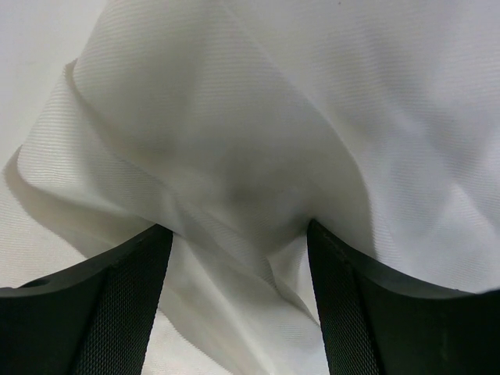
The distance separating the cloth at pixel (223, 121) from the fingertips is 5.0cm.
